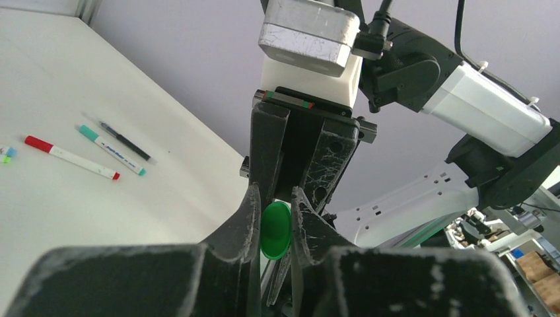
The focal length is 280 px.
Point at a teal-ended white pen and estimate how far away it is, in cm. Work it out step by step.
Pixel: (86, 131)
Edge pixels: (80, 127), (144, 173)
Size in the image = sqrt((144 - 80)**2 + (173 - 127)**2) = 79 px
True size ~ 12.0 cm
Depth = focal length * true size / size in the image = 280 * 12.0 / 79 = 42.5 cm
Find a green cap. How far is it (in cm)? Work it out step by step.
Pixel: (275, 220)
Edge pixels: (276, 202), (276, 259)
Size in the image = 259 - 202 = 57 px
True size ~ 2.3 cm
Depth = focal length * true size / size in the image = 280 * 2.3 / 57 = 11.3 cm
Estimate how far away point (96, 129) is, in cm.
46.4
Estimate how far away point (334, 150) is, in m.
0.162
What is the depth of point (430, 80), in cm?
23.0
